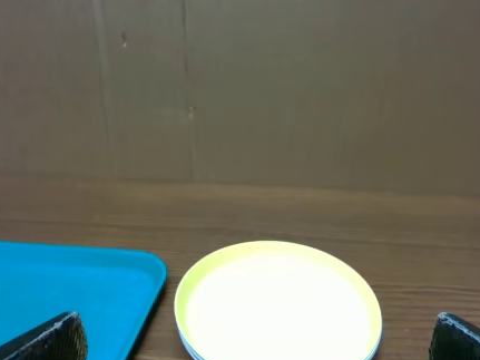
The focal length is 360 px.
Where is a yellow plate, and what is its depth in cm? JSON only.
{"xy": [277, 310], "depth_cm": 34.0}
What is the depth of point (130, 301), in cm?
36.0
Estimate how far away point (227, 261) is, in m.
0.386
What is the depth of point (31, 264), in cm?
41.4
